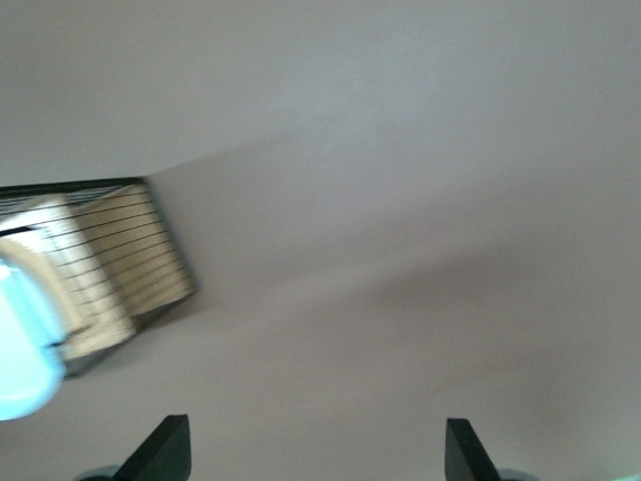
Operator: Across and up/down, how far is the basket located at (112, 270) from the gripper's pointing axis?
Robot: left: 8.8 inches, up: 1.1 inches
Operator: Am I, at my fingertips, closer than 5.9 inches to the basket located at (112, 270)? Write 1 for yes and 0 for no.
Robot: 0
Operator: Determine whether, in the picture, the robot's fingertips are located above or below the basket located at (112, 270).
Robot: below
